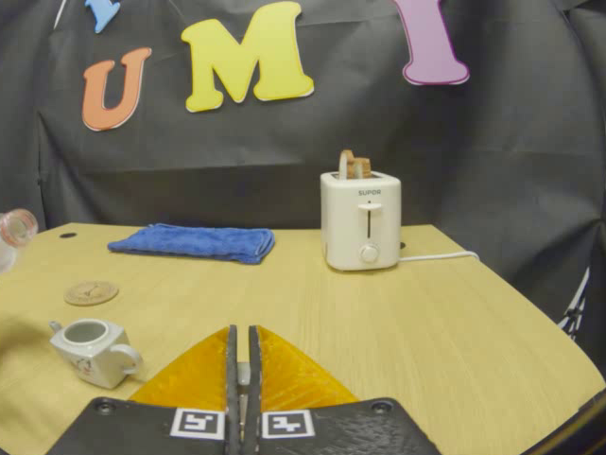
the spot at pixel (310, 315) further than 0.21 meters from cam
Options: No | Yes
Yes
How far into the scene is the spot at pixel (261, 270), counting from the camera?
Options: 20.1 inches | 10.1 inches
20.1 inches
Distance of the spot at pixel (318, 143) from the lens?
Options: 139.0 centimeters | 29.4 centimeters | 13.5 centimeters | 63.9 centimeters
63.9 centimeters
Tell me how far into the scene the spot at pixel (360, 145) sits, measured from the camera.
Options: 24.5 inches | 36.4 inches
24.5 inches
